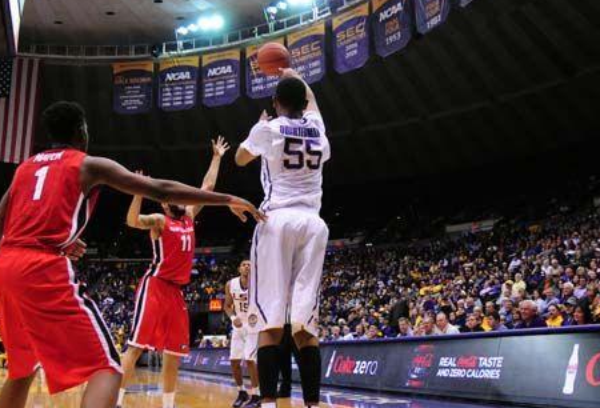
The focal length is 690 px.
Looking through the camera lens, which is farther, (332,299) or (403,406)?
(332,299)

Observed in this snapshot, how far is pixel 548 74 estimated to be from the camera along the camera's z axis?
66.2 feet

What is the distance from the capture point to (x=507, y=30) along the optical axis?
1911 centimetres

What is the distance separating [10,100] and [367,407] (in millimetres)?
17905

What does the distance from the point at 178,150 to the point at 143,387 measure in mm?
17500

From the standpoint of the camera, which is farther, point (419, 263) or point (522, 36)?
point (419, 263)

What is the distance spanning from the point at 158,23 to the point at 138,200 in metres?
21.4

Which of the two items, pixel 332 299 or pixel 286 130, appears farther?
pixel 332 299

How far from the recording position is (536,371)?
760 centimetres

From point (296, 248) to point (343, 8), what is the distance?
58.7 ft

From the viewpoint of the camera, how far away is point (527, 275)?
1588cm

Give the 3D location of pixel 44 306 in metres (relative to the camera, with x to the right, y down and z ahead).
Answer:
(-1.09, 0.44, 2.91)

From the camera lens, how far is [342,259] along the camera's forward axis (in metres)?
28.6

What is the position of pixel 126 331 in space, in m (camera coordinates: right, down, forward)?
(-6.26, 4.58, 24.52)

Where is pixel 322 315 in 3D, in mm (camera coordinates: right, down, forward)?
(680, 3471, 21447)

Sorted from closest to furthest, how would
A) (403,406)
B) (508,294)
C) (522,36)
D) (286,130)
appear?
1. (286,130)
2. (403,406)
3. (508,294)
4. (522,36)

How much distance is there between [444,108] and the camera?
76.5 ft

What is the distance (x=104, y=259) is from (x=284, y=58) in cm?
3183

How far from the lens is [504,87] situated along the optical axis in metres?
21.3

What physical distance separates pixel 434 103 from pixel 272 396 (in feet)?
67.8

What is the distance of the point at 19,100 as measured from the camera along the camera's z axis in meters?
21.6

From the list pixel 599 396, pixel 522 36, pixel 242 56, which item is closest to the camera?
pixel 599 396

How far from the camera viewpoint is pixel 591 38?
59.8ft
